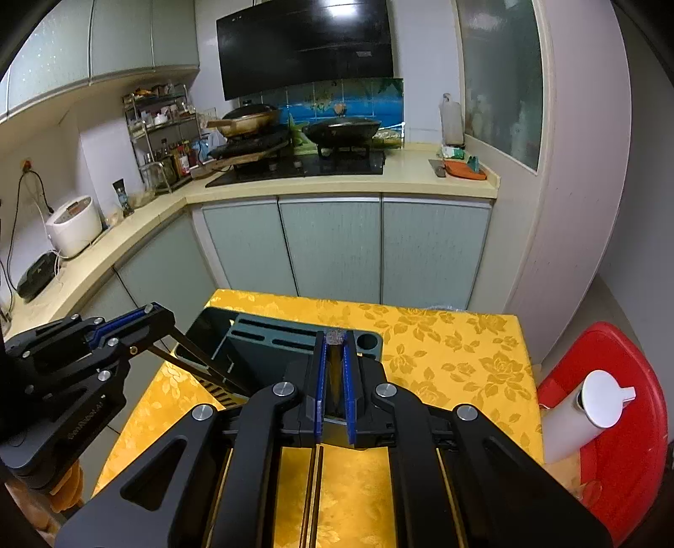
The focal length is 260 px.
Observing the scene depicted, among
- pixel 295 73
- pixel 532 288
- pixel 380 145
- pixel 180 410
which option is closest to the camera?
pixel 180 410

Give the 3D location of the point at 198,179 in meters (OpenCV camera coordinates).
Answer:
(-0.702, -0.497, 1.140)

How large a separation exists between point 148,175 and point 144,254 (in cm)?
58.1

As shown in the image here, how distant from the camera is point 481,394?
0.314m

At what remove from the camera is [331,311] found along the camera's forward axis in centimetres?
48.8

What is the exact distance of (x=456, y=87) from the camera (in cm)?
90.2

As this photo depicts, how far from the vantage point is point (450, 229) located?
32.24 inches

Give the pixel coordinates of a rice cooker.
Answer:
[74, 224]

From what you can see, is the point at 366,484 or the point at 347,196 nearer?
the point at 366,484

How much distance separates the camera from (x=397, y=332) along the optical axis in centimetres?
43.5

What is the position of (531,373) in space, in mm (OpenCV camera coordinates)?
(328, 162, 316)

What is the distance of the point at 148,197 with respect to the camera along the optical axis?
97.9cm

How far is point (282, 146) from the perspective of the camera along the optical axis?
1.087 meters

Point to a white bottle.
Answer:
(590, 405)

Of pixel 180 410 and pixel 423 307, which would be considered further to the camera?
pixel 423 307

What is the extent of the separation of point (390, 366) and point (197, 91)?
5.584 ft

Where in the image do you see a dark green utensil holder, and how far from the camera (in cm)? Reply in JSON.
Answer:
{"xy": [270, 346], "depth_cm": 23.4}

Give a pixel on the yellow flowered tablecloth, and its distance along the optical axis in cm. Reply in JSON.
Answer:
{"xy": [442, 350], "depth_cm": 39.1}

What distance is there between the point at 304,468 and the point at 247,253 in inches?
36.59

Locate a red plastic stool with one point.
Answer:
(619,363)

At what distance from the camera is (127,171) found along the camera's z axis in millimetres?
906

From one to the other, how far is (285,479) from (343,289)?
2.827ft
